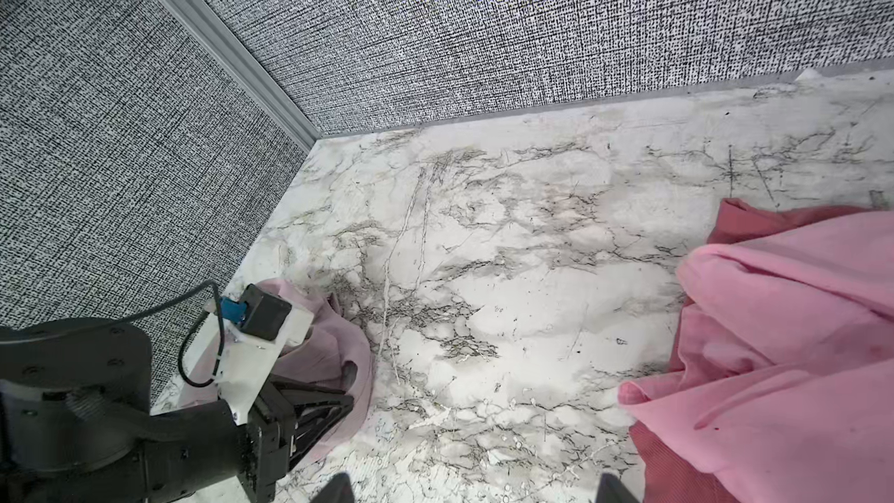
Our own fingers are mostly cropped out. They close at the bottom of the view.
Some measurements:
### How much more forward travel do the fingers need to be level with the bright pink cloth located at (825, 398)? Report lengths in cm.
5.2 centimeters along the approach axis.

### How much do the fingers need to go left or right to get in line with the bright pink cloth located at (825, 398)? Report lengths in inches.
For the bright pink cloth located at (825, 398): 6.0 inches right.

